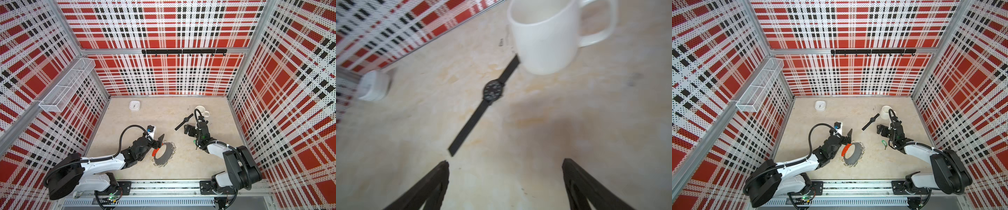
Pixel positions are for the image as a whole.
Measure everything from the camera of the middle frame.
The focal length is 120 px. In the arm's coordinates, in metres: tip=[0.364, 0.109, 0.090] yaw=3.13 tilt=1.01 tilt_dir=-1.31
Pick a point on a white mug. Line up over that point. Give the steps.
White mug: pixel (543, 36)
Spot straight below the gripper: (527, 169)
Gap right in the picture ≈ 0.049 m
Gap up in the picture ≈ 0.124 m
Picture right, in the arm's axes = (cos(yaw), sin(yaw)) = (cos(3.13), sin(3.13)) = (-1.000, 0.012)
Picture up, in the arm's axes = (-sin(yaw), cos(yaw)) = (-0.012, -1.000)
Move = gap right × picture right + gap up × picture up = 0.049 × (-1.000, 0.012) + 0.124 × (-0.012, -1.000) = (-0.050, -0.123) m
Target = tip + move = (0.364, 0.109) + (-0.050, -0.123) = (0.314, -0.014) m
Distance to move = √((-0.050)² + (-0.123)²) = 0.133 m
Already lined up (within 0.02 m)? 0.133 ≥ 0.02, so no
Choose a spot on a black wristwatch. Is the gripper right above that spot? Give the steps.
Black wristwatch: pixel (492, 89)
Spot straight below the gripper: (527, 169)
Gap right in the picture ≈ -0.052 m
Gap up in the picture ≈ 0.123 m
Picture right, in the arm's axes = (cos(yaw), sin(yaw)) = (cos(3.13), sin(3.13)) = (-1.000, 0.012)
Picture up, in the arm's axes = (-sin(yaw), cos(yaw)) = (-0.012, -1.000)
Move = gap right × picture right + gap up × picture up = -0.052 × (-1.000, 0.012) + 0.123 × (-0.012, -1.000) = (0.051, -0.124) m
Target = tip + move = (0.364, 0.109) + (0.051, -0.124) = (0.415, -0.015) m
Distance to move = √(0.051² + (-0.124)²) = 0.134 m
Lined up (within 0.02 m)? 0.134 ≥ 0.02, so no
